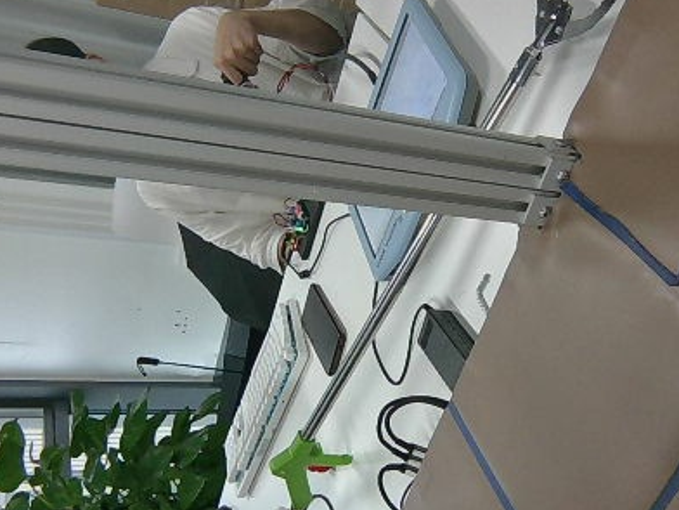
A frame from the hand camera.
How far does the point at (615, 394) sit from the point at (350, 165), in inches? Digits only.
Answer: 9.4
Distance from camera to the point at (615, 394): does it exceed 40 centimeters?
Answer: Yes.
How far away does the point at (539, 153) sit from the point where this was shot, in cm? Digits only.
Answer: 58.3
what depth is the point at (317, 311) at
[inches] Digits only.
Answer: 49.4
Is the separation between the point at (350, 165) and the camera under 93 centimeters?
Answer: Yes.
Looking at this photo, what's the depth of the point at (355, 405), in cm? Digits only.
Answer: 111.3
